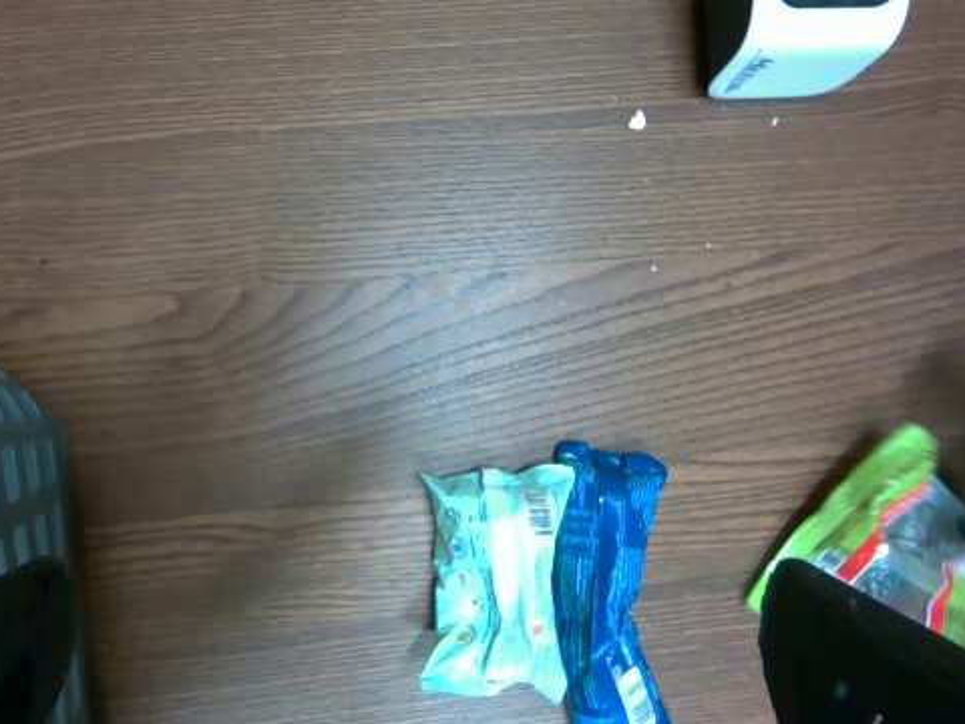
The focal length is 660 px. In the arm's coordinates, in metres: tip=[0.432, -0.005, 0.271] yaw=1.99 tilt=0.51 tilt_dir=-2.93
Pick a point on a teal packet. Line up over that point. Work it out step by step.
Teal packet: at (497, 509)
Going straight down, the gripper lands at: (349, 441)
Offset right in the image: about 0.080 m
Offset up in the image: about -0.034 m
Image right, in the arm's axes = (cos(yaw), sin(yaw)) = (cos(1.99), sin(1.99)) = (-0.407, 0.913)
Image up, in the arm's axes = (-sin(yaw), cos(yaw)) = (-0.913, -0.407)
Move = offset right * image right + offset up * image up = 0.080 * (-0.407, 0.913) + (-0.034) * (-0.913, -0.407) = (-0.002, 0.087) m
Target = tip + move = (0.432, -0.005) + (-0.002, 0.087) = (0.430, 0.082) m
Distance to move = sqrt((-0.002)^2 + 0.087^2) = 0.087 m
Lined up before moving (within 0.02 m)? 0.087 >= 0.02, so no
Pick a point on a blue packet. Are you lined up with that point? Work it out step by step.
Blue packet: at (610, 564)
Going straight down, the gripper lands at: (349, 441)
Offset right in the image: about 0.142 m
Offset up in the image: about -0.063 m
Image right, in the arm's axes = (cos(yaw), sin(yaw)) = (cos(1.99), sin(1.99)) = (-0.407, 0.913)
Image up, in the arm's axes = (-sin(yaw), cos(yaw)) = (-0.913, -0.407)
Move = offset right * image right + offset up * image up = 0.142 * (-0.407, 0.913) + (-0.063) * (-0.913, -0.407) = (0.000, 0.155) m
Target = tip + move = (0.432, -0.005) + (0.000, 0.155) = (0.432, 0.150) m
Distance to move = sqrt(0.000^2 + 0.155^2) = 0.155 m
Lined up (within 0.02 m)? 0.155 >= 0.02, so no
